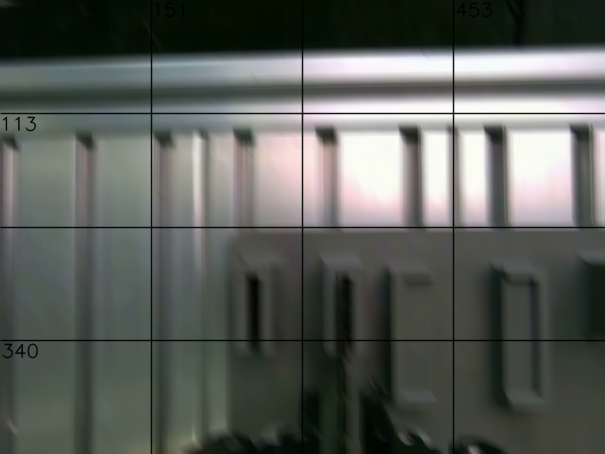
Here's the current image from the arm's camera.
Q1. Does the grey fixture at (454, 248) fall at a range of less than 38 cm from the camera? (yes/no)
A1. Yes

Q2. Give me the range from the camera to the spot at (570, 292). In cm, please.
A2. 16.7 cm

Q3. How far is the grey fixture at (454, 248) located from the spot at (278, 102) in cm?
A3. 10.5 cm

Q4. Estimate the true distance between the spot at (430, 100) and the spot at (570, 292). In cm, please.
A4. 10.8 cm

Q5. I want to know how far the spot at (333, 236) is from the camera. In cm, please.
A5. 17.0 cm

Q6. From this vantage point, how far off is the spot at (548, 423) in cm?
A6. 16.7 cm

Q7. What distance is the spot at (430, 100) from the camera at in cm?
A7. 17.5 cm

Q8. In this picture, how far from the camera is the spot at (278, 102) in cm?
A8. 17.7 cm

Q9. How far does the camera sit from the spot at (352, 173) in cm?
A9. 17.5 cm

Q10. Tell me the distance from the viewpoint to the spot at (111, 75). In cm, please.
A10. 17.7 cm

